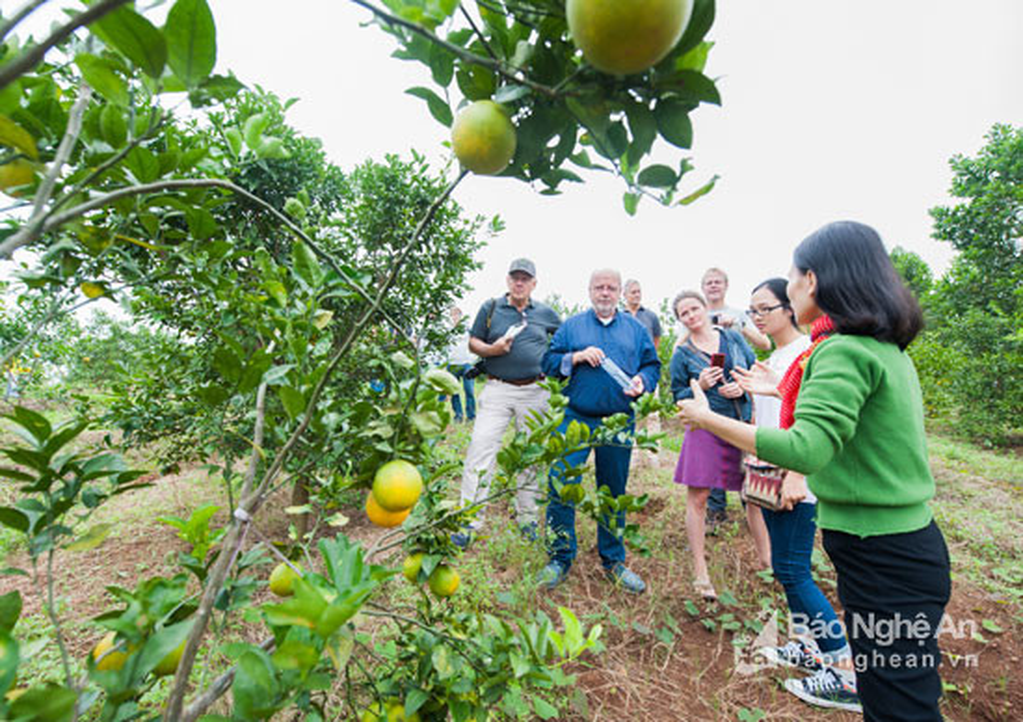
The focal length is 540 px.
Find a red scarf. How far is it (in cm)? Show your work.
Pixel: (798, 371)
Endpoints: (780, 423), (824, 317)
Size in the image = √((824 − 780)² + (423 − 317)²) = 115 px
True size ≈ 33.6 cm
Depth = focal length × true size / size in the image = 540 × 33.6 / 115 = 157.8 cm
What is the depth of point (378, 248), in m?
2.690
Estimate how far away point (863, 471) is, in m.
1.254
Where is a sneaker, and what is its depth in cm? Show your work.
Pixel: (826, 691)
Endpoints: (785, 681), (858, 698)
Size in the image = √((858 − 785)² + (698 − 681)²) = 75 px
True size ≈ 25.0 cm
Depth = focal length × true size / size in the image = 540 × 25.0 / 75 = 180.0 cm
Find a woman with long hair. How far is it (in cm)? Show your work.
Pixel: (795, 512)
Endpoints: (765, 281), (821, 702)
Size in the image = √((821 − 765)² + (702 − 281)²) = 425 px
True size ≈ 144.9 cm
Depth = focal length × true size / size in the image = 540 × 144.9 / 425 = 184.1 cm
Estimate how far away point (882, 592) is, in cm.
123.4
